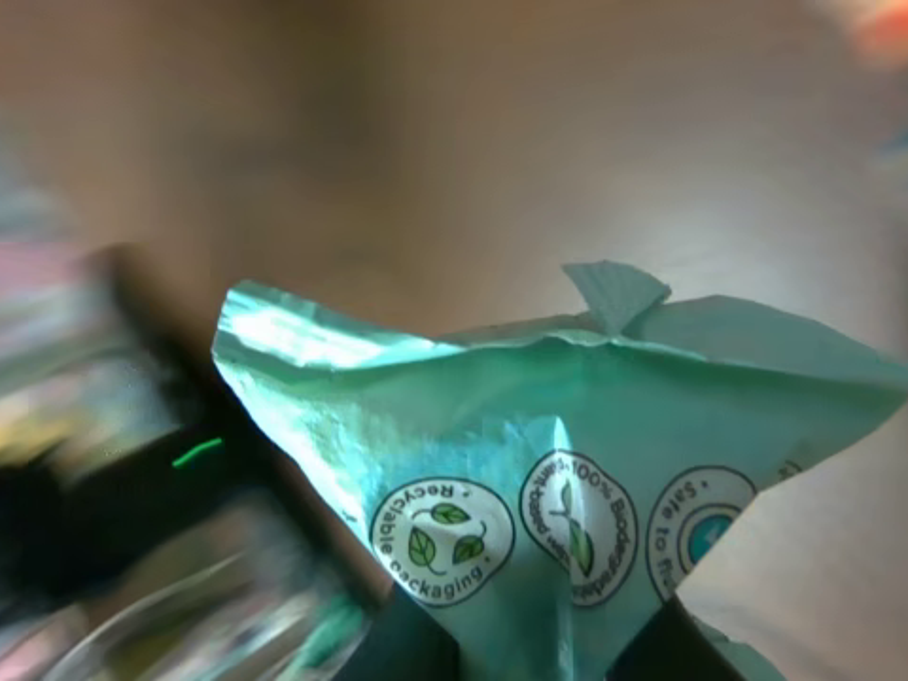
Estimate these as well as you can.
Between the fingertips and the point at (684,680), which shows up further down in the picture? the point at (684,680)
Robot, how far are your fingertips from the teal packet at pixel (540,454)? 3.6cm
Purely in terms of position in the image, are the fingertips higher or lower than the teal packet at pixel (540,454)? lower
